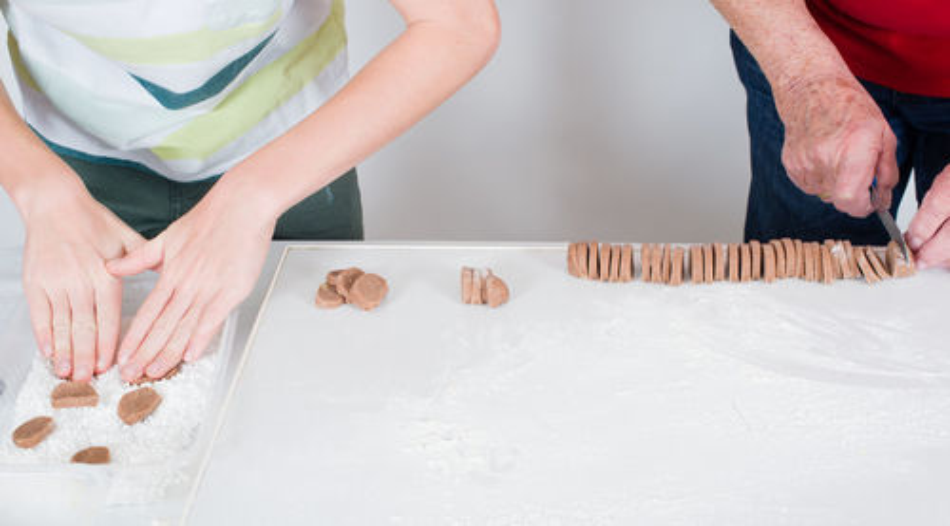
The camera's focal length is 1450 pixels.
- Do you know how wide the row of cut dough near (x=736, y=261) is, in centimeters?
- About 3.0 centimeters.
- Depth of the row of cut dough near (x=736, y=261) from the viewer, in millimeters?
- About 1278 millimeters.
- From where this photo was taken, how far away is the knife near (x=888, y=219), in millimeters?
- About 1324 millimeters.
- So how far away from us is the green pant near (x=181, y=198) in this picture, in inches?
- About 55.6 inches.
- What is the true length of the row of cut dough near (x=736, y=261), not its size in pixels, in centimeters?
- About 30.2 centimeters.
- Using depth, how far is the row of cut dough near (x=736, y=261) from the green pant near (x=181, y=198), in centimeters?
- About 53.7 centimeters.
